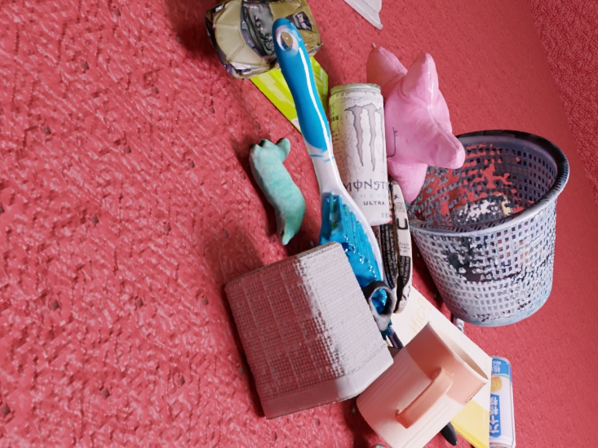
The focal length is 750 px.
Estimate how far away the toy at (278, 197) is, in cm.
68.6
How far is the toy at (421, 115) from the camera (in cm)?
85.4
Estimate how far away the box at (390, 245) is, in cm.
83.8
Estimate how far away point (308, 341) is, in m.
0.561
